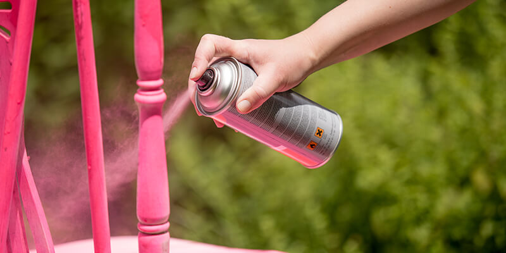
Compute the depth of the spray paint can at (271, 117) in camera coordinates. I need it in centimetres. Approximately 80.2 centimetres.
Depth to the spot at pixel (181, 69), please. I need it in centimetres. Approximately 99.4 centimetres.
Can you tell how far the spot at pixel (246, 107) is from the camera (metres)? Approximately 0.761 metres.
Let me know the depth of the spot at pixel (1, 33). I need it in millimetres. Approximately 715 millimetres.
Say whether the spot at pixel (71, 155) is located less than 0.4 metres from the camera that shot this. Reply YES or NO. NO.
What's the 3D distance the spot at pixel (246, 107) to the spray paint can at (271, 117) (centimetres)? Approximately 4.9 centimetres.
